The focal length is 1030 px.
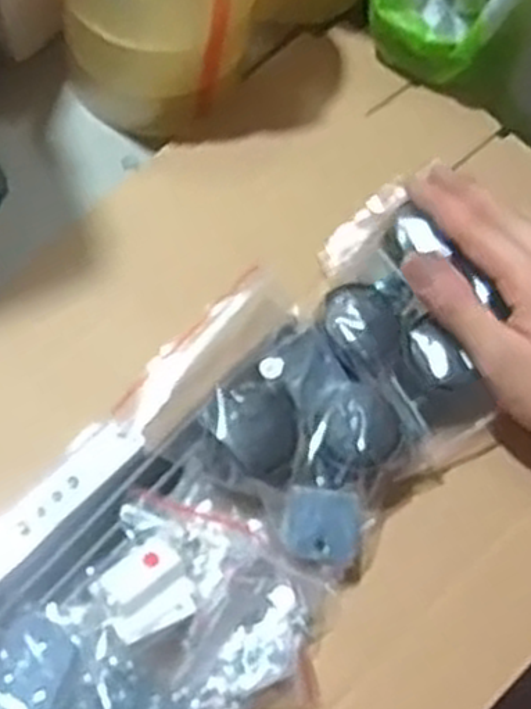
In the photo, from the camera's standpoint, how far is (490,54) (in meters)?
0.69

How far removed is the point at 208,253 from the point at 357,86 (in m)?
0.15

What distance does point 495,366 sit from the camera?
516mm

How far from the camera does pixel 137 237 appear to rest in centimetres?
58.1

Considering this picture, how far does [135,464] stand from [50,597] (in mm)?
75

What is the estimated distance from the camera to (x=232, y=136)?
627 millimetres

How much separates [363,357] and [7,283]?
200 millimetres

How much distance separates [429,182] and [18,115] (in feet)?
0.83

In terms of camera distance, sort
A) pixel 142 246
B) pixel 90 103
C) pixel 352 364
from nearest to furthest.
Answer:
pixel 352 364 < pixel 142 246 < pixel 90 103

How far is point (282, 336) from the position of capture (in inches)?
21.22

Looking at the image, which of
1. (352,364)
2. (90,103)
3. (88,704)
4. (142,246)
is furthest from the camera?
(90,103)

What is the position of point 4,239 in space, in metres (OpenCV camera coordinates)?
(-0.151, -0.067, 0.585)

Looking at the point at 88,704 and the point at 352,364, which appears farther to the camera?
the point at 352,364

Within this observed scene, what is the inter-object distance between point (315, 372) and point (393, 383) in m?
0.04

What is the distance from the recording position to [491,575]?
0.55m

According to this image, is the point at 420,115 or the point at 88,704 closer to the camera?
the point at 88,704

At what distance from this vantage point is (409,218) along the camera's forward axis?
559 millimetres

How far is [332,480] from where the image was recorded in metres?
0.51

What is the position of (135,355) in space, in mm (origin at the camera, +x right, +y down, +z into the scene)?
(-72, 1, 560)

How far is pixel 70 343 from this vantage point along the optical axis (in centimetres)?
55.5

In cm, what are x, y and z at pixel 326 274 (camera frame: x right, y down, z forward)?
(3.3, -4.5, 57.7)

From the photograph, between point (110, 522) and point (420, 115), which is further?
point (420, 115)

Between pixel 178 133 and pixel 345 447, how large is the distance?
0.782 ft
